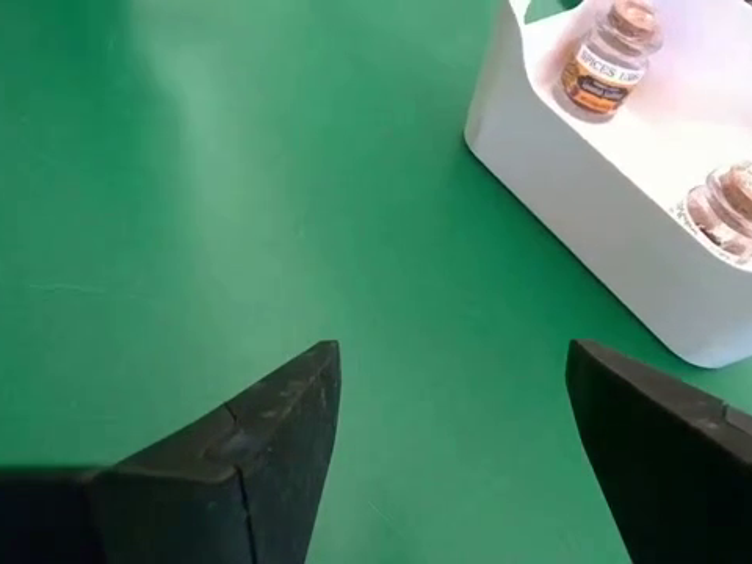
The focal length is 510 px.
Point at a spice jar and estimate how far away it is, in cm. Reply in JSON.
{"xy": [610, 61], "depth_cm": 27.4}
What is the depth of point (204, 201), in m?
0.219
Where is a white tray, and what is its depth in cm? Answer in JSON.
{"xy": [741, 96], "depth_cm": 27.2}
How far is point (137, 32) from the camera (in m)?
0.266
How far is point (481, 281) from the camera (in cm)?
22.9
